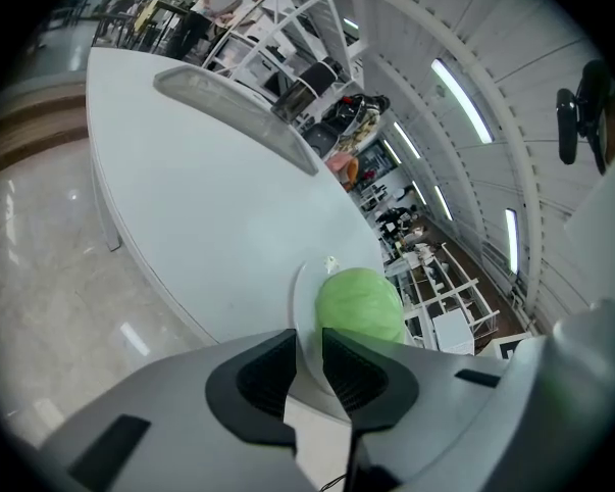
<question>How far into the scene is the dish at pixel column 303, row 294, counting from the camera?
Options: 17.0 inches | 9.4 inches | 5.2 inches</question>
<answer>5.2 inches</answer>
<question>How far into the scene is the surface at column 445, row 196, counting from the camera?
Options: 75.6 inches | 149.3 inches</question>
<answer>149.3 inches</answer>
<question>How far into the scene is the surface at column 335, row 255, counting from the camera?
Options: 40.3 inches | 24.4 inches | 14.8 inches | 9.0 inches</question>
<answer>9.0 inches</answer>
<question>How far into the scene is the surface at column 196, row 246, counting from the camera?
Options: 5.3 inches | 3.4 inches</question>
<answer>3.4 inches</answer>
<question>How far into the scene is the surface at column 449, row 308, counting from the camera?
Options: 103.8 inches | 207.2 inches</question>
<answer>103.8 inches</answer>
<question>How far into the scene is the surface at column 439, row 156, counting from the camera?
Options: 117.1 inches | 78.7 inches</question>
<answer>117.1 inches</answer>
<question>How far is the dish at pixel column 303, row 294 away from the surface at column 196, row 246?
Options: 6.8 inches | 3.6 inches | 1.9 inches</question>
<answer>3.6 inches</answer>
<question>Compute the depth of the surface at column 284, row 353 in camera coordinates.
Options: 2.2 inches | 3.3 inches</question>
<answer>3.3 inches</answer>
